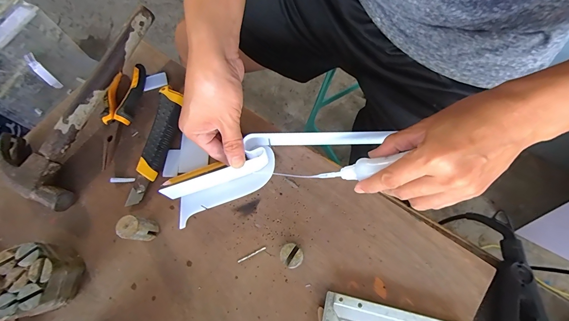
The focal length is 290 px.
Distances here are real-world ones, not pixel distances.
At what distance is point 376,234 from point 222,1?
0.31 m

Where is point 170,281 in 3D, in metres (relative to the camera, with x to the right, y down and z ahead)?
(-0.135, 0.143, 0.337)

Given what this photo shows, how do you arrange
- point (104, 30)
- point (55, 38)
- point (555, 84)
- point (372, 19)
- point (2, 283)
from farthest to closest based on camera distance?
point (104, 30) > point (55, 38) > point (372, 19) > point (2, 283) > point (555, 84)

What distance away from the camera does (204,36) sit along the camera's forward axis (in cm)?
27.7

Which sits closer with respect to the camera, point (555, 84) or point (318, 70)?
point (555, 84)

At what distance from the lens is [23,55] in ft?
1.51

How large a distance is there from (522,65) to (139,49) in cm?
51.8

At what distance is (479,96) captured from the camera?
253 millimetres

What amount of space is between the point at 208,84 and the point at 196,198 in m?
0.15

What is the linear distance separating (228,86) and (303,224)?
18.5cm

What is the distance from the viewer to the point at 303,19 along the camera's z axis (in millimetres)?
493

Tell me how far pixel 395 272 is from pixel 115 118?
40.9 centimetres

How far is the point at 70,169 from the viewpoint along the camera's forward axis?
1.271 ft

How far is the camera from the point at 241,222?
358 mm

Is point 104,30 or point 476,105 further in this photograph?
point 104,30

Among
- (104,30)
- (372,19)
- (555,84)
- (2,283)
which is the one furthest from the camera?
(104,30)

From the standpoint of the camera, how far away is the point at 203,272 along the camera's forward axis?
0.34 meters

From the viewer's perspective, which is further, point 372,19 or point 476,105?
point 372,19

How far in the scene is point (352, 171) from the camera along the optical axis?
0.32m

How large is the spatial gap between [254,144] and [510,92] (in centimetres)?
27.4

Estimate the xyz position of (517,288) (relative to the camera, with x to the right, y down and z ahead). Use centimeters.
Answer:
(25.4, 13.9, 31.2)

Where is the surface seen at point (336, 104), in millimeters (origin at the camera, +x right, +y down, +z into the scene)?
(231, -247, 1268)

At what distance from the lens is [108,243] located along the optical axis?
354mm
